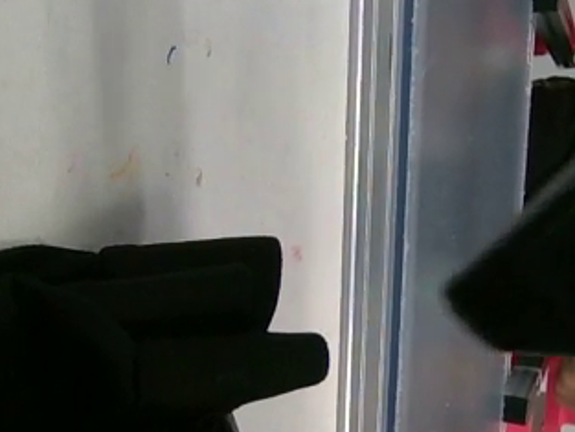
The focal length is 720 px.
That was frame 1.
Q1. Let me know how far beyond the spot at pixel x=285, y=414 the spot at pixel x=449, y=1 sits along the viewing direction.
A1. 17.9 cm

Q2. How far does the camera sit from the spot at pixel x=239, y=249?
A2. 14.6 cm

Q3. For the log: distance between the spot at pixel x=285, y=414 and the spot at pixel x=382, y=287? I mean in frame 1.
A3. 10.6 cm

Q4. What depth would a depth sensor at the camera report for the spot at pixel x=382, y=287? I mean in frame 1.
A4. 33.3 cm

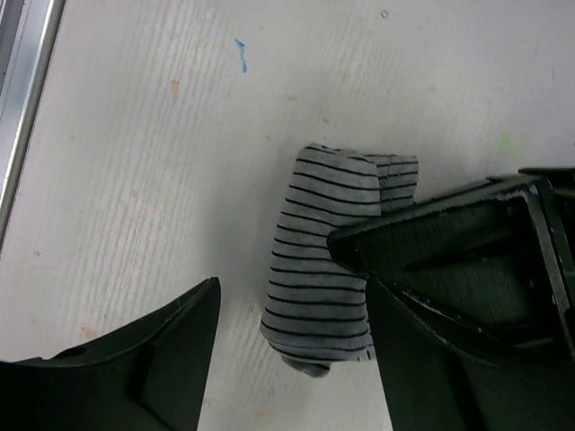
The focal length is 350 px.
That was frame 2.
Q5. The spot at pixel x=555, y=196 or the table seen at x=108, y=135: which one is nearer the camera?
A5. the spot at pixel x=555, y=196

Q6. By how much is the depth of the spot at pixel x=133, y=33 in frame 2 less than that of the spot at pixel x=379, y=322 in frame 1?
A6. 16.3 cm

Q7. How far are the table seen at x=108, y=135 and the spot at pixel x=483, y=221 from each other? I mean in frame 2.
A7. 17.2 cm

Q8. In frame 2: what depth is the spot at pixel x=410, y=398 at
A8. 9.3 cm

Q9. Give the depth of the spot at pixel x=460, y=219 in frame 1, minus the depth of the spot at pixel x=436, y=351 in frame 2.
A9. 40.8 cm

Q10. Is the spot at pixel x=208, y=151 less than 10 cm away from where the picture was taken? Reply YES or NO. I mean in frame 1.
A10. NO

